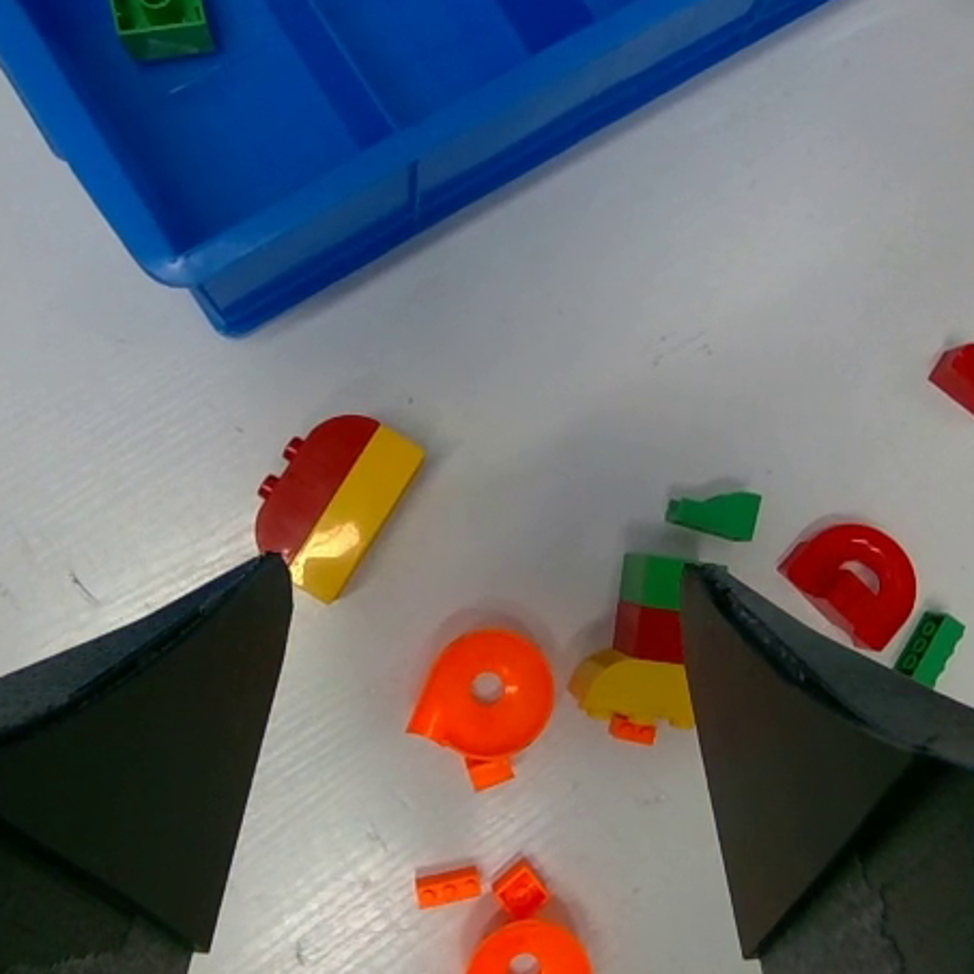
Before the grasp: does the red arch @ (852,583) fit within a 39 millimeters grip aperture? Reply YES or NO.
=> NO
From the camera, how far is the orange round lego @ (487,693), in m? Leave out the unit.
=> 0.323
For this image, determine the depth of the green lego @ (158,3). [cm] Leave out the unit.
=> 31.6
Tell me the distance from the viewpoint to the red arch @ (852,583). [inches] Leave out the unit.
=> 13.2
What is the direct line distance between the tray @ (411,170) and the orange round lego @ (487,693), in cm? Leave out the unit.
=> 19.2
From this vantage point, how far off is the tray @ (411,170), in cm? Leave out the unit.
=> 28.4
